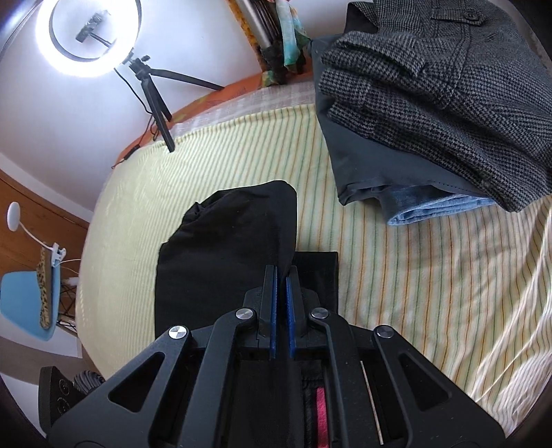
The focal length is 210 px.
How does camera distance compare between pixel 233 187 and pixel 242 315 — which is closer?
pixel 242 315

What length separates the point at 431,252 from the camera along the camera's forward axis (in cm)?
12.7

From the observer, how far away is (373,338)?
0.06m

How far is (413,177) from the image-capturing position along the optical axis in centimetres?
10.0

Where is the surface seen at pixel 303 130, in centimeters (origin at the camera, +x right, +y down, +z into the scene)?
(2.9, -10.0, 22.9)

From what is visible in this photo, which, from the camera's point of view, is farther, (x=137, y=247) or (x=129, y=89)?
(x=129, y=89)

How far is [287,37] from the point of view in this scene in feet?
0.69

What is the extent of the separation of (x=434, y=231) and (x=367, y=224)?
0.189 ft

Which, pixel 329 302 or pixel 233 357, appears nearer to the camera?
pixel 233 357

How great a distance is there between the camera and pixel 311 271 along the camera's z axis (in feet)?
0.52

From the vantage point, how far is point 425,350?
0.10 m

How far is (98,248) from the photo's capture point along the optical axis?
369 millimetres

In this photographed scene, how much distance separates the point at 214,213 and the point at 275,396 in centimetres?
15.1

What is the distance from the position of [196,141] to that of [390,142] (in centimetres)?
30.1

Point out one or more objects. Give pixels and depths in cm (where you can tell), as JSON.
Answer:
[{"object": "blue chair", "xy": [27, 303]}, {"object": "tripod", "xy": [92, 35]}, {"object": "black pants", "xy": [228, 241], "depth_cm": 16.7}]

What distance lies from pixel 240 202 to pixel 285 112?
0.15 meters

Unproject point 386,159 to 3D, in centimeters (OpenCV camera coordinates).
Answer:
(6.2, -3.3, 10.5)

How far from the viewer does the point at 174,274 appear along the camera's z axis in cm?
18.7
